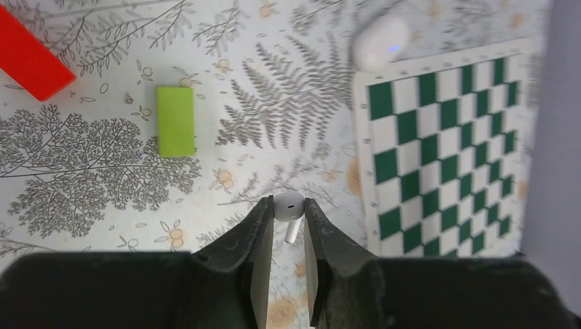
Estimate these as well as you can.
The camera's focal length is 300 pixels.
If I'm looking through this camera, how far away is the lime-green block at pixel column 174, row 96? 0.21 meters
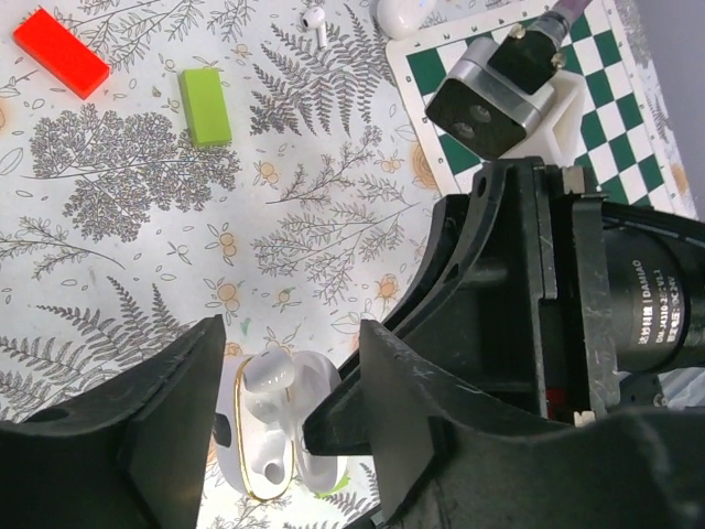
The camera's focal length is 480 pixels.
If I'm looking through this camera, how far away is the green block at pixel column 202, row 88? 0.32 meters
